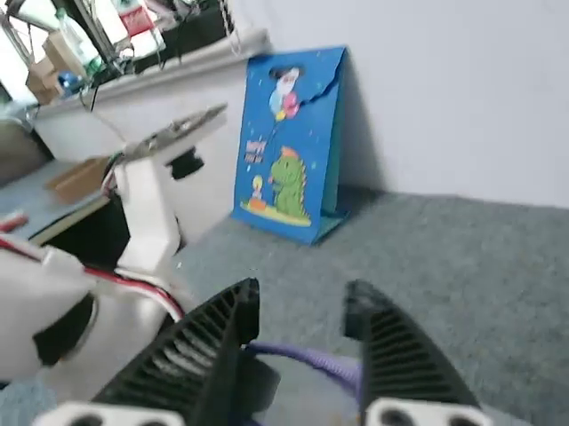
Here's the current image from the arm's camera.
Let me know how far beyond point 137,227 point 544,21 sits along the viewing direction.
21.0 cm farther.

As seen in the photo, which lies farther from the camera: point 125,104 or point 477,258?
Point 125,104, I'd say.

Depth to point 217,235, please.
68.1 cm, roughly.

Which is farther out, point 60,305 or point 198,398?
Point 60,305 is further away.

Say how far point 198,398 is from point 217,235.
I'd say 61.3 cm.

How much distance lies between point 477,258 and point 137,227, point to point?
It's about 37.6 cm.

